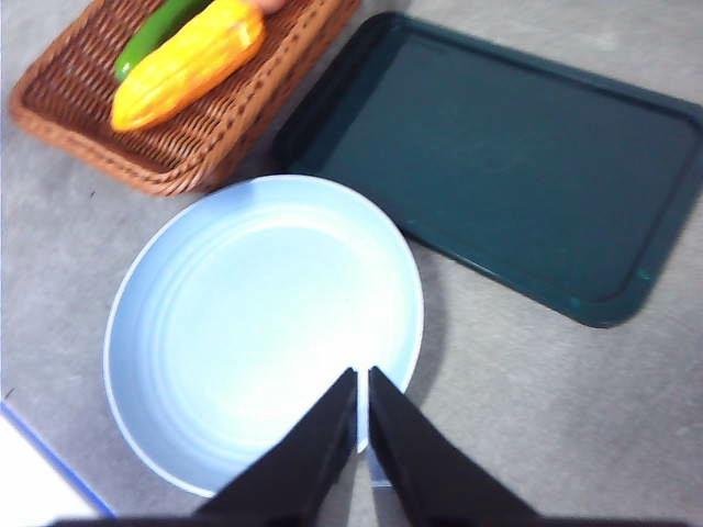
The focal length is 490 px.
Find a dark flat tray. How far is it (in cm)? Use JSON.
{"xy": [504, 166], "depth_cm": 32.9}
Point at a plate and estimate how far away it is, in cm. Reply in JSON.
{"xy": [263, 328], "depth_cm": 31.8}
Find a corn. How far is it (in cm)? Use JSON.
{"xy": [186, 59], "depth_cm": 36.1}
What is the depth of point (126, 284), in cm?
31.5
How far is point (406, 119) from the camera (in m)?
0.361
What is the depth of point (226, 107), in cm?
38.5
